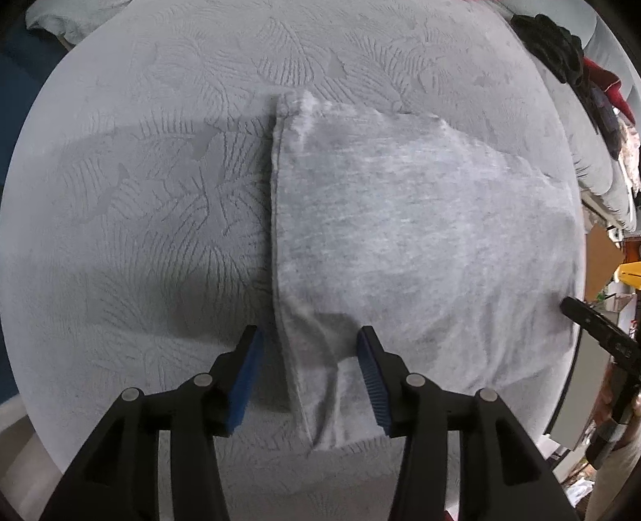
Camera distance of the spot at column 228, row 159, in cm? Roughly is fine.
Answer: 11 cm or so.
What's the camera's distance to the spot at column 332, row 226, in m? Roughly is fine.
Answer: Roughly 0.11 m.
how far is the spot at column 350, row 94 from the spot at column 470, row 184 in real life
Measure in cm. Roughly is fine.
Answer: Around 9 cm, point to point.
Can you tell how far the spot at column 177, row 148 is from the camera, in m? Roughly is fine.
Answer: About 0.10 m from the camera.
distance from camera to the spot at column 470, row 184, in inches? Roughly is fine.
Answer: Close to 5 in.
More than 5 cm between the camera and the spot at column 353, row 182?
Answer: Yep.
